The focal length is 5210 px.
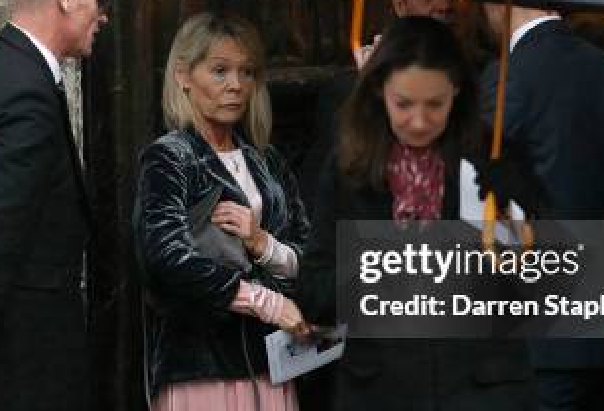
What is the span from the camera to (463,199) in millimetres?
13016

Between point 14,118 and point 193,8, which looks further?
point 193,8

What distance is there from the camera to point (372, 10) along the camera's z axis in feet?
55.5

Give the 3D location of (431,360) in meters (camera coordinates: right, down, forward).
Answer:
(0.32, 0.38, 12.86)

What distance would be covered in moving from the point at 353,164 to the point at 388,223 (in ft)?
0.57

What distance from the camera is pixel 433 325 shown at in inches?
509

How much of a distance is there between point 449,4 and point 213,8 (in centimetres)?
140

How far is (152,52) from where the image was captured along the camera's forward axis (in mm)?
16100

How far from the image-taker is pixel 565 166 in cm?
1444

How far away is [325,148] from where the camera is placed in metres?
15.0

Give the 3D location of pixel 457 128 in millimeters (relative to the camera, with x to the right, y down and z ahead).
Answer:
(390, -193, 13084)

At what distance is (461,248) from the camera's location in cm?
1306

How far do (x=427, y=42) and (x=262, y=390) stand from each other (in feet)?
7.22

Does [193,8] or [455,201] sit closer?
[455,201]

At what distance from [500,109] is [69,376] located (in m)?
1.74

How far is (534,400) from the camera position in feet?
42.7

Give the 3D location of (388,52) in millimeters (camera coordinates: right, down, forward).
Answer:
(217, -384, 13040)

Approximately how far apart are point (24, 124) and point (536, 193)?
150 cm

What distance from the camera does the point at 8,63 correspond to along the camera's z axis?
1392 centimetres

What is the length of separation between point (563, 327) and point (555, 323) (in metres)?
0.25
